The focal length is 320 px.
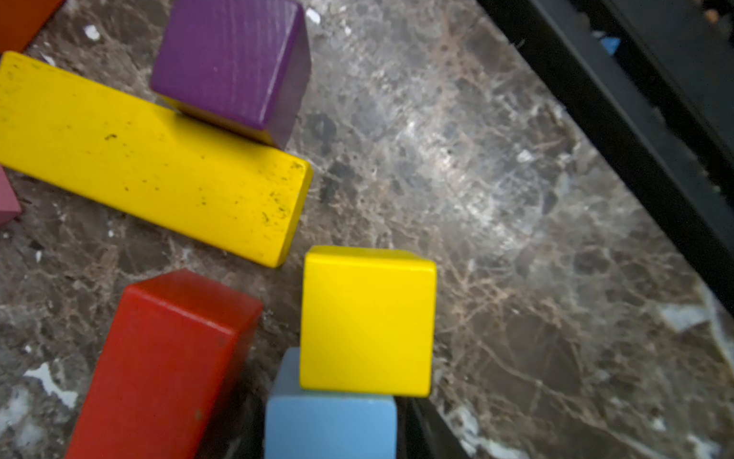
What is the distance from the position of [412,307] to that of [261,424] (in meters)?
0.055

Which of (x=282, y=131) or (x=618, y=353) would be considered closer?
(x=282, y=131)

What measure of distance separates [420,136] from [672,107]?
3.22 inches

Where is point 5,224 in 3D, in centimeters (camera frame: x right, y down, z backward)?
(-11.7, -0.2, -9.1)

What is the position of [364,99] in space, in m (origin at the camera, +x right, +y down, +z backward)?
(-0.002, -0.039, -0.102)

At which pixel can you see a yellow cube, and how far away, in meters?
(368, 321), 0.074 meters

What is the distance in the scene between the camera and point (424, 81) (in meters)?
0.104

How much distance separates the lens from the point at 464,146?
106mm

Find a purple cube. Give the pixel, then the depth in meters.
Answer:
(232, 47), 0.070 meters

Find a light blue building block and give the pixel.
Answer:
(330, 455)

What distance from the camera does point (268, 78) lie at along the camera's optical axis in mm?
71

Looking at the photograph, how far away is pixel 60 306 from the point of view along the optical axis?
0.307 ft

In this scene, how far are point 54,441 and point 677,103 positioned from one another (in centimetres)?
22.5

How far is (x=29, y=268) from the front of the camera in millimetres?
92

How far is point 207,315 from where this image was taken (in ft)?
0.238

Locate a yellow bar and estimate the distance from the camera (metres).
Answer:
(146, 167), 0.082 metres

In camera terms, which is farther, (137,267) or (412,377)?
(137,267)

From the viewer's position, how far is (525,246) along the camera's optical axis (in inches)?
4.28

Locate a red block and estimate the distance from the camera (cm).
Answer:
(156,394), 7.0 cm

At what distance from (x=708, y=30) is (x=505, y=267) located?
93 millimetres

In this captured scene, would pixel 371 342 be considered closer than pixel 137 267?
Yes

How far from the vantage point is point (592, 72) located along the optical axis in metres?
0.109
